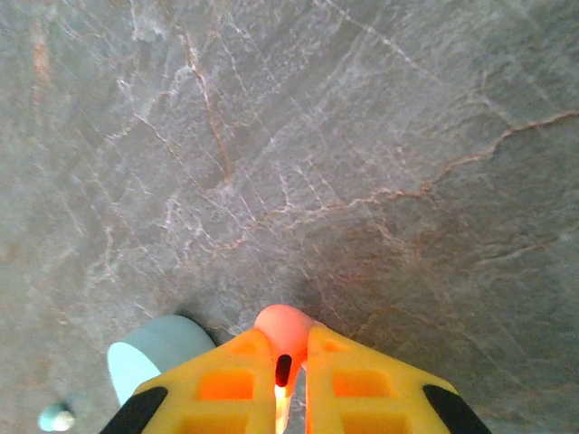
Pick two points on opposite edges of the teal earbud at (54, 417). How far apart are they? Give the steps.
True size ~ 2.4 cm
Edges: (39, 417), (74, 417)
Size in the image = 74 - 39 = 35 px
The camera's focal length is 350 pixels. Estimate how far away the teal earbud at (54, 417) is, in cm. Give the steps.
Distance = focal length * true size / size in the image = 350 * 2.4 / 35 = 24.0 cm
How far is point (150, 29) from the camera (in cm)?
10.2
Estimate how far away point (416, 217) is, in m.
0.08
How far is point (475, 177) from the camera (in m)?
0.07
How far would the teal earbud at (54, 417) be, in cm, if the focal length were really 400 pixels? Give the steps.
Distance = focal length * true size / size in the image = 400 * 2.4 / 35 = 27.4 cm
